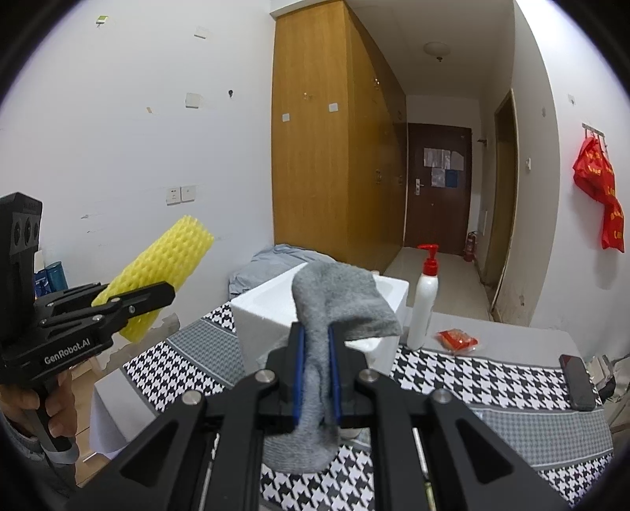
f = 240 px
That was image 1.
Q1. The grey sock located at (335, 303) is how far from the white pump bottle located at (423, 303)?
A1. That's roughly 308 millimetres.

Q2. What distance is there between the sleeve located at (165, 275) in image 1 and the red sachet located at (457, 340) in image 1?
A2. I get 475 millimetres.

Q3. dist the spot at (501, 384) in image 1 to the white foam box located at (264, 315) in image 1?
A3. Roughly 414 millimetres.

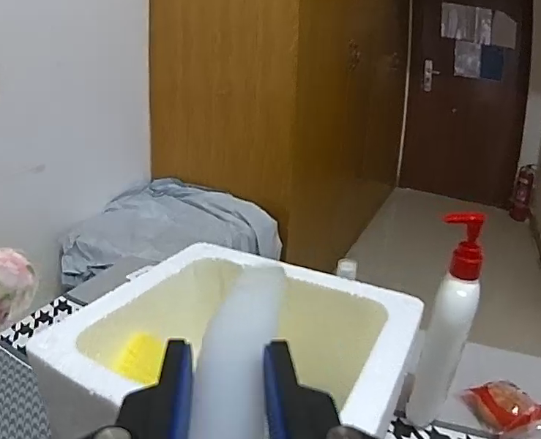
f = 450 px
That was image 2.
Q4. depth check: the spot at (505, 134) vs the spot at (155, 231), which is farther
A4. The spot at (505, 134) is the more distant one.

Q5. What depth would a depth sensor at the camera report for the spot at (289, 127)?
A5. The camera is 1445 millimetres from the spot at (289, 127).

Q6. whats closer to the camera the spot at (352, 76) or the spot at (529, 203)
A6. The nearer one is the spot at (352, 76).

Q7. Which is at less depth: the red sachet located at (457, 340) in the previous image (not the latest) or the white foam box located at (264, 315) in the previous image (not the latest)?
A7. It's the white foam box.

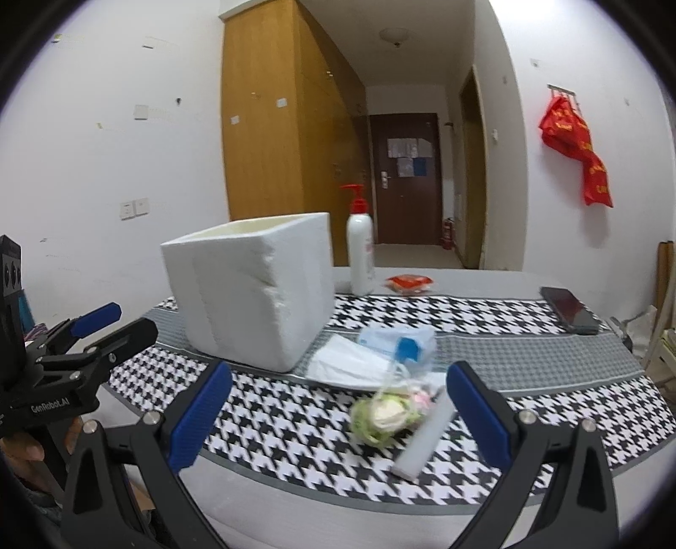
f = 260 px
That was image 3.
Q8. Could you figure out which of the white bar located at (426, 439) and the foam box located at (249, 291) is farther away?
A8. Farther: the foam box

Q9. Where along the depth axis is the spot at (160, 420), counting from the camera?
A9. Its depth is about 61 millimetres.

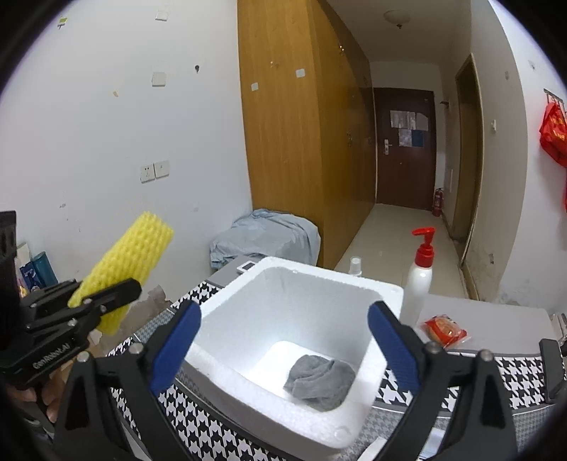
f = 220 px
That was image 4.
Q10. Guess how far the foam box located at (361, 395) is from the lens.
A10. Roughly 109 millimetres from the viewpoint.

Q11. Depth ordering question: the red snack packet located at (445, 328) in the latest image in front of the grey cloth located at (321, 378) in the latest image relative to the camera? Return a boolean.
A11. false

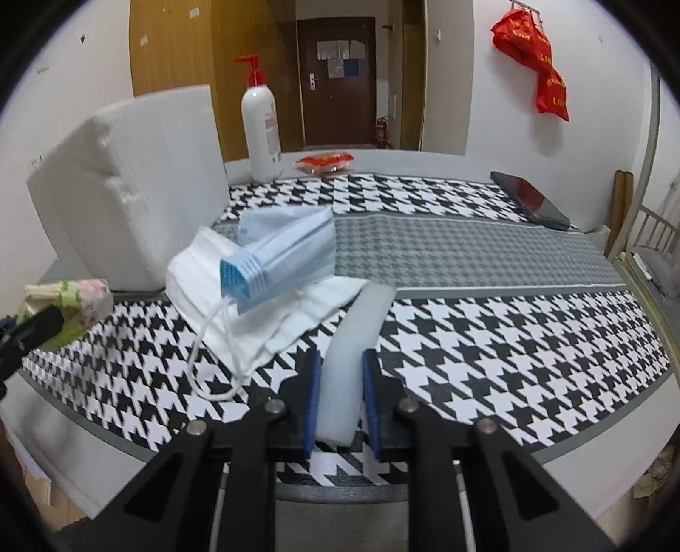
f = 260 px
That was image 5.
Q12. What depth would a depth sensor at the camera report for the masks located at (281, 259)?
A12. Roughly 137 millimetres from the viewpoint.

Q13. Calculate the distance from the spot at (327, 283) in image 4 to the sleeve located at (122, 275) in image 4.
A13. roughly 204 millimetres

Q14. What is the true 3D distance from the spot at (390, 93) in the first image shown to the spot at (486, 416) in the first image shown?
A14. Estimated: 2904 millimetres.

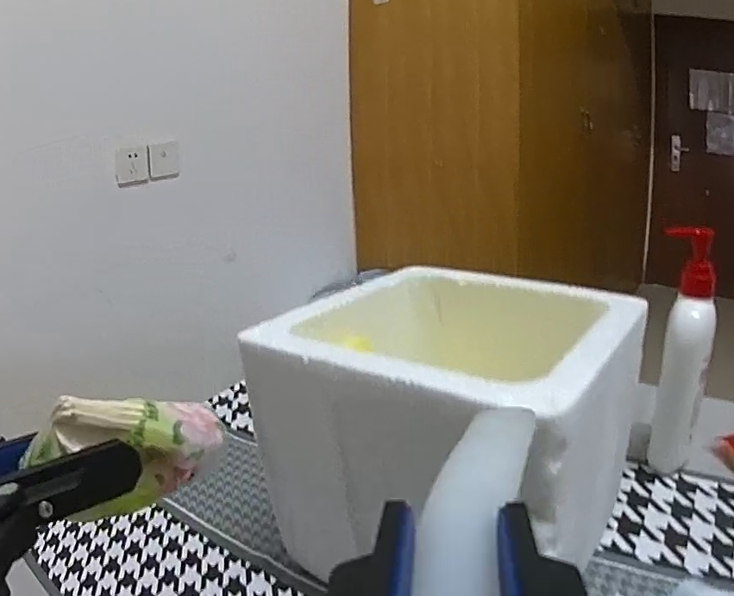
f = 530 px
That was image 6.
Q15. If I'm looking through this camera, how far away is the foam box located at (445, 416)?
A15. 200 millimetres or so.

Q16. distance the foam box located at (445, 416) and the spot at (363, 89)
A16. I'd say 1640 millimetres.

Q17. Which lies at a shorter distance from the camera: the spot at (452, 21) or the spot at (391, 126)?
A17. It's the spot at (452, 21).

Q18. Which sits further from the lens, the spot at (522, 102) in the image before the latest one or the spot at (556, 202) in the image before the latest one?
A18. The spot at (556, 202) in the image before the latest one is the farther one.

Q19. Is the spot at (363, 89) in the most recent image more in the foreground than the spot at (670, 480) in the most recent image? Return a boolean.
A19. false

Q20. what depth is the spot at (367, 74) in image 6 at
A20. The depth is 1638 millimetres.

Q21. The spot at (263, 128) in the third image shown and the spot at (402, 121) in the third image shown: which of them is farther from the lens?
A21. The spot at (402, 121) in the third image shown, it's more distant.

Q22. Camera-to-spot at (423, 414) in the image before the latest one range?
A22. Approximately 75 millimetres.

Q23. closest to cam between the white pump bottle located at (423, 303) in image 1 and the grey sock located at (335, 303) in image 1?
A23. The grey sock is closer.

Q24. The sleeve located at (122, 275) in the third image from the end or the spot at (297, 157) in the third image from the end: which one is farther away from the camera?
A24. The spot at (297, 157) in the third image from the end is more distant.

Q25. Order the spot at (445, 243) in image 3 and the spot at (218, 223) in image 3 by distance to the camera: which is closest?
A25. That would be the spot at (218, 223) in image 3.

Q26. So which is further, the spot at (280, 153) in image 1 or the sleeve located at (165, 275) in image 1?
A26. The spot at (280, 153) in image 1 lies farther out.

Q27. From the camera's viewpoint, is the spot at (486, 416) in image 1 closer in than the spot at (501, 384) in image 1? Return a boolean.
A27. true

